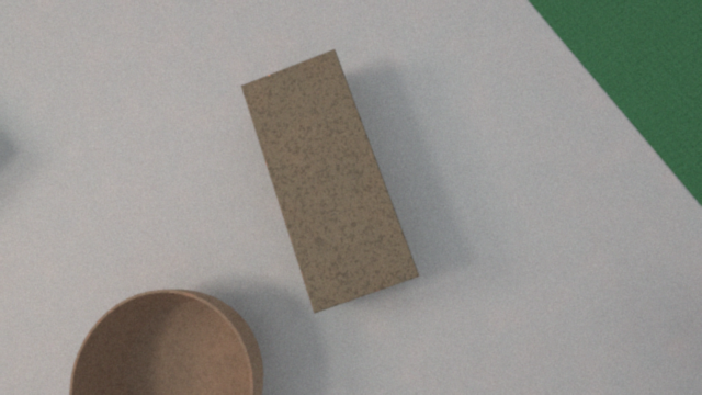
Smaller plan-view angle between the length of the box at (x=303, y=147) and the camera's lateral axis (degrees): 71°
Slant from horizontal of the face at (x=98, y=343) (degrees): 85°
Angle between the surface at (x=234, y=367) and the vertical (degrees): 90°
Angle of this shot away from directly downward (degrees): 11°
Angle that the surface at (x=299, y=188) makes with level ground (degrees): 0°
